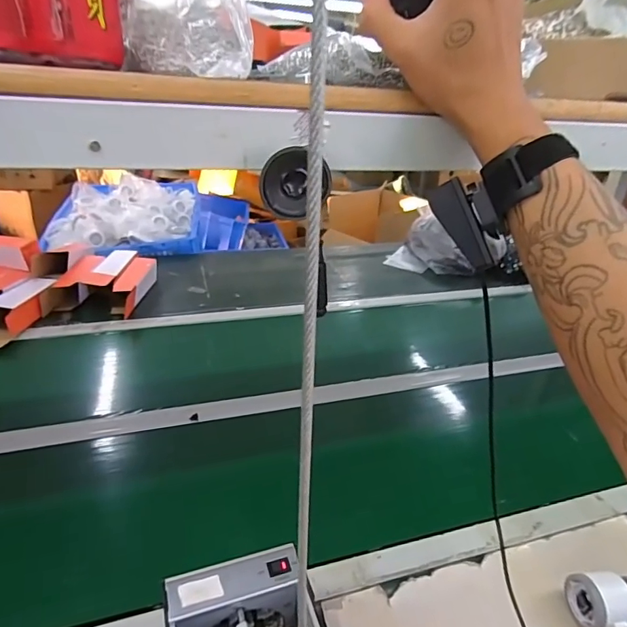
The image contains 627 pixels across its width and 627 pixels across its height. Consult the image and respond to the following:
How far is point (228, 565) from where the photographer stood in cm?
43.1

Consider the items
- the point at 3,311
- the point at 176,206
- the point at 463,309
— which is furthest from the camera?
the point at 176,206

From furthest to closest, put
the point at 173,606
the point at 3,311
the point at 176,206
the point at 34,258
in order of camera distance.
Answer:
the point at 176,206 → the point at 34,258 → the point at 3,311 → the point at 173,606

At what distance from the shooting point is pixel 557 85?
45.5 cm

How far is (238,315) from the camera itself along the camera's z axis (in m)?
1.115

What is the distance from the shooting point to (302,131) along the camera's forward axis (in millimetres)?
323

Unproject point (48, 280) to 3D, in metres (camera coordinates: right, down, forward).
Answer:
(-0.631, -0.079, 1.099)

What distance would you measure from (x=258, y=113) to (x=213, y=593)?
0.399m

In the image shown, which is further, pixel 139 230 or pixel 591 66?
pixel 139 230

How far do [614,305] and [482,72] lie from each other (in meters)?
0.171

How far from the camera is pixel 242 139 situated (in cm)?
31.5

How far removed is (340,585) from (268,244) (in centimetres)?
228.1

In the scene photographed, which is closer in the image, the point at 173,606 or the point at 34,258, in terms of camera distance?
the point at 173,606

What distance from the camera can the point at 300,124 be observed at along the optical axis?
1.053 feet

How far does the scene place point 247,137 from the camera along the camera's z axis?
315mm

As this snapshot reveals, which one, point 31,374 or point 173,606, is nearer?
point 173,606

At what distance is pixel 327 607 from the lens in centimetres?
54.2

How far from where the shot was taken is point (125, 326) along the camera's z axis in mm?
1063

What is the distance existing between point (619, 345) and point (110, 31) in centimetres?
36.7

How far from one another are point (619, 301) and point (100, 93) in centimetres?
32.3

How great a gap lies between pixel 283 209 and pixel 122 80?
12.6cm

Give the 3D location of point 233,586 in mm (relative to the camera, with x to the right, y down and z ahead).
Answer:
(-72, 245, 414)

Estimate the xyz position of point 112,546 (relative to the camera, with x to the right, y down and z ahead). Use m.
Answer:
(-0.488, 0.565, 1.118)
